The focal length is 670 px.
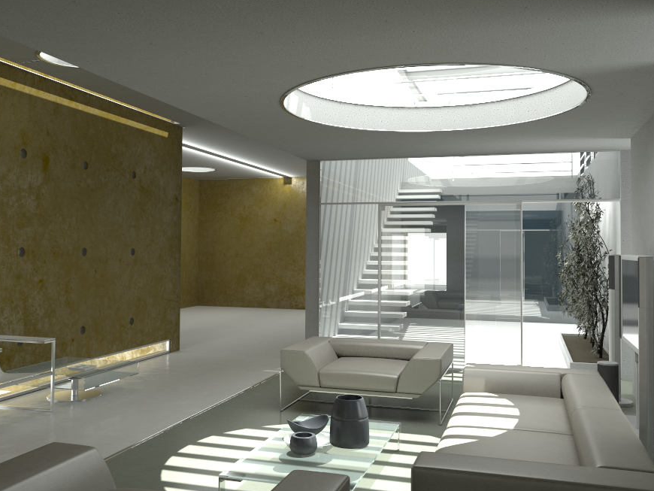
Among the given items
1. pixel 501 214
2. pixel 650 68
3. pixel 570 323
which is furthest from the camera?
pixel 570 323

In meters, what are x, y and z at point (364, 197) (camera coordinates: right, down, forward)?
(0.49, -0.64, 8.79)

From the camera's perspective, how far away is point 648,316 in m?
4.48

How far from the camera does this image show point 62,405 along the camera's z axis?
6.32m

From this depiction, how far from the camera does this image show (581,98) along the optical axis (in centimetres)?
535

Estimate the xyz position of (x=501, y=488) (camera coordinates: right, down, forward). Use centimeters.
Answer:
(72, 100, 279)

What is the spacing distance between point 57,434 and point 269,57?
11.3 ft

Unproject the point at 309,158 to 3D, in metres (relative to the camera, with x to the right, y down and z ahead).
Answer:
(-0.23, -1.15, 8.78)

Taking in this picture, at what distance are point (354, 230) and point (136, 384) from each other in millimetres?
3357

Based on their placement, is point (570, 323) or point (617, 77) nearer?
point (617, 77)

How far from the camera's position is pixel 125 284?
8448 millimetres

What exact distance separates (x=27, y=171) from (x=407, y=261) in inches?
181

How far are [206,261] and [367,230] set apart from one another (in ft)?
30.6

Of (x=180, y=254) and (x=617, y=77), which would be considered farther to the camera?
(x=180, y=254)

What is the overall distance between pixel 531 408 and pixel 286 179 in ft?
41.5

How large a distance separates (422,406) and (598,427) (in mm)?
3040

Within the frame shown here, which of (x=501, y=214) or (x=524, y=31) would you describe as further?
(x=501, y=214)

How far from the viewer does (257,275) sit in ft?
55.4

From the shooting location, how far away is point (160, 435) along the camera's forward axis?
5353 millimetres

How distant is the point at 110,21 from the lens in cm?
348

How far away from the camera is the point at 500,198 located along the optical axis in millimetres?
8293

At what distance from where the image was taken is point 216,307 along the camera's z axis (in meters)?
16.8

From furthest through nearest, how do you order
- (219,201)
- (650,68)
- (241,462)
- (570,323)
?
(219,201) > (570,323) > (650,68) > (241,462)
